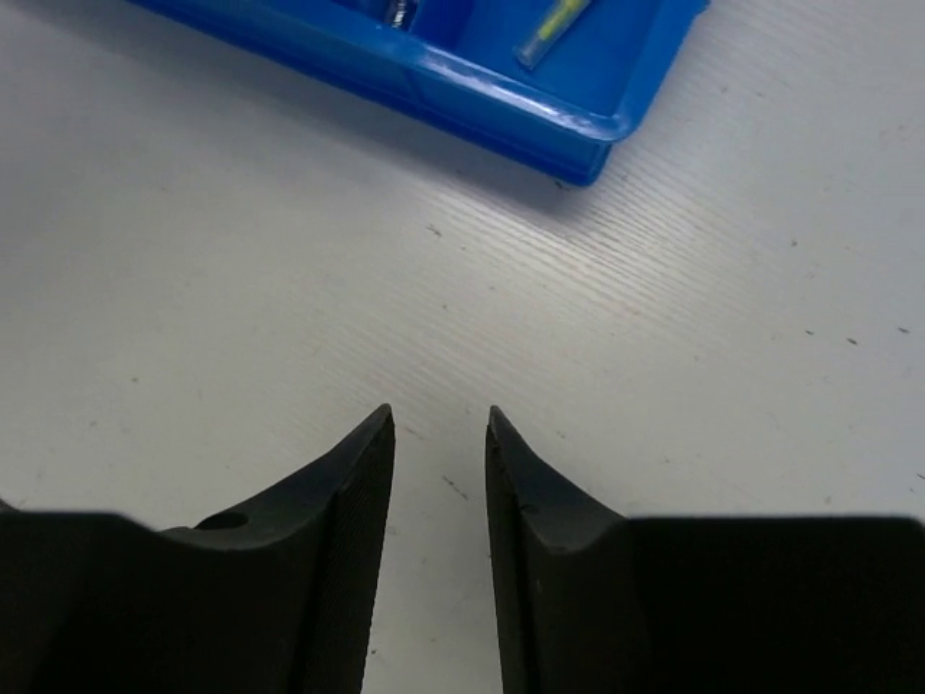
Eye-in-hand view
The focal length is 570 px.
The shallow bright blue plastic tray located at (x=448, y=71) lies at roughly 19cm from the camera.
